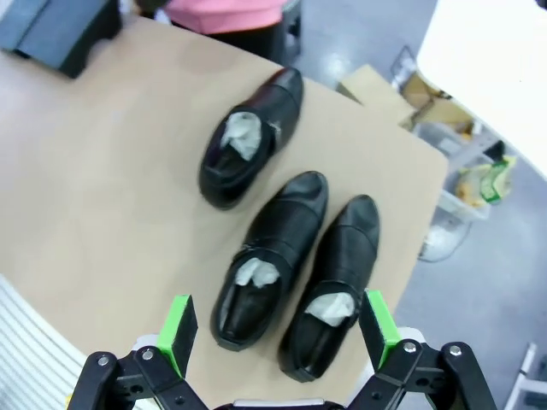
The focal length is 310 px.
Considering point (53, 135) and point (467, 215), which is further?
point (467, 215)

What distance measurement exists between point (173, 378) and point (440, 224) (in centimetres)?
161.1

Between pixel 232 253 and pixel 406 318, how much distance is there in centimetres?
117.0

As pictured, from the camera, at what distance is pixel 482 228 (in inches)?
56.75

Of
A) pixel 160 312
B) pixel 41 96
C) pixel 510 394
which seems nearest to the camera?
pixel 160 312

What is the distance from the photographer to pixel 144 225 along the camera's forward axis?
0.44 meters

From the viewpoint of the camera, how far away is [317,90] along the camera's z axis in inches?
20.80

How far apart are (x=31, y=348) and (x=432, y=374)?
61.4 cm

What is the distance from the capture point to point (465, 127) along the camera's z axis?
147.7cm

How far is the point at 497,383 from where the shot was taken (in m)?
1.21

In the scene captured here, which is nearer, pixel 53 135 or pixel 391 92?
pixel 53 135

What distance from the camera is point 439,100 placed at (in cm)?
122.6

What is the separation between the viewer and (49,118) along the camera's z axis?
1.581 ft

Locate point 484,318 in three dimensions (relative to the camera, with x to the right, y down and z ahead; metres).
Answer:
(1.115, 0.566, 1.310)

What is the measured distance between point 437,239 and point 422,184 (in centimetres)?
108.6

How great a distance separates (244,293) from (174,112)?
33.1 centimetres

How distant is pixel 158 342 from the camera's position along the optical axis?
0.10 m

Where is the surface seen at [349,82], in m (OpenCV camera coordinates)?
(0.366, -0.619, 1.374)

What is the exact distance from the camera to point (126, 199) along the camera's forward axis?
0.45 meters

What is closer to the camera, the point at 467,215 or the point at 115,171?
the point at 115,171

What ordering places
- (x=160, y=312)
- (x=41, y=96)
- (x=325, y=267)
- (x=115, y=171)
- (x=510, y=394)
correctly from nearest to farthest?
1. (x=325, y=267)
2. (x=160, y=312)
3. (x=115, y=171)
4. (x=41, y=96)
5. (x=510, y=394)

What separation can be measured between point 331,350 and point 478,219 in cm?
152.7

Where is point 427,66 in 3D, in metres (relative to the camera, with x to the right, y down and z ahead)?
(0.346, -0.326, 0.585)
